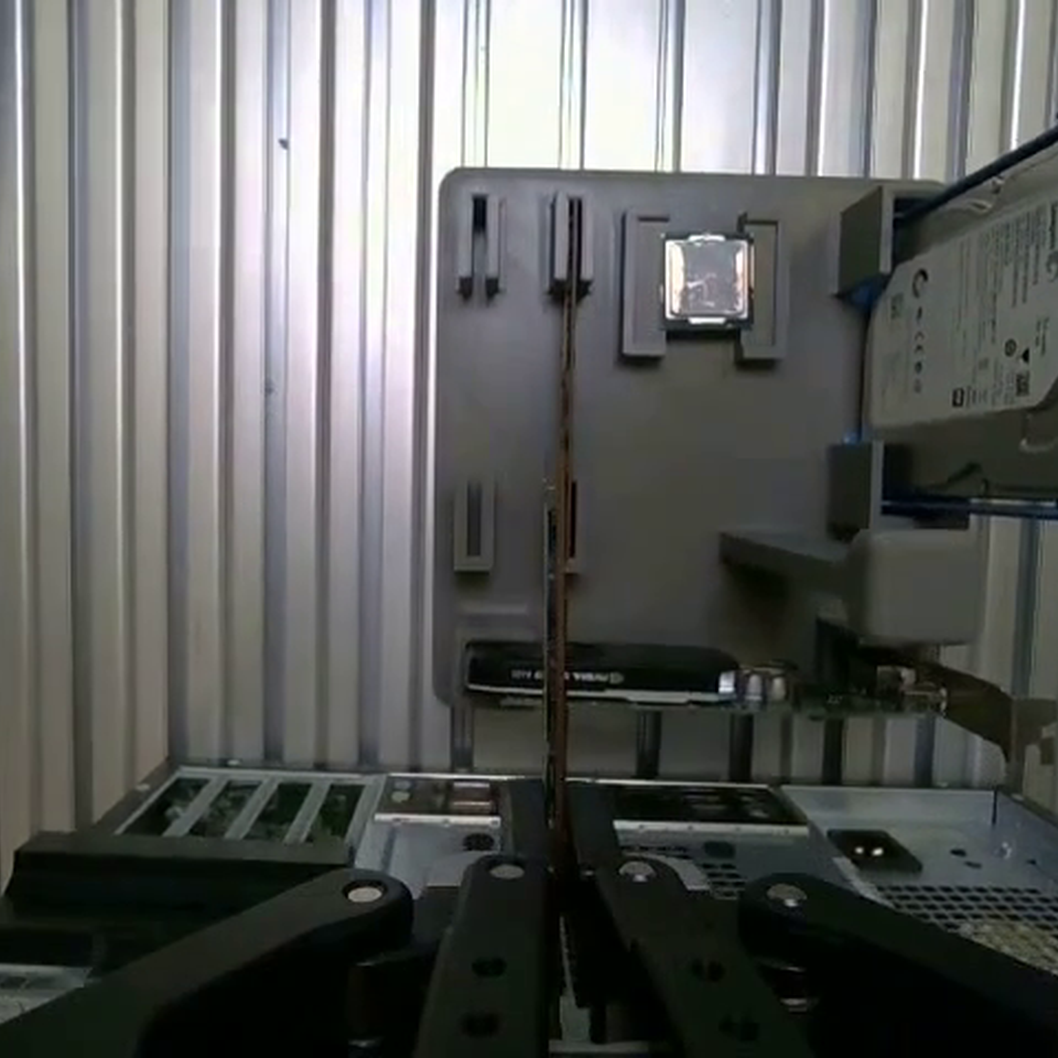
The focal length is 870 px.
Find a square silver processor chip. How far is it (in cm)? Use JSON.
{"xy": [706, 270], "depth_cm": 33.2}
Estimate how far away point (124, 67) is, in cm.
34.1
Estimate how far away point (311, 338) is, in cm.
34.8
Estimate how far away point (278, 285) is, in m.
0.347
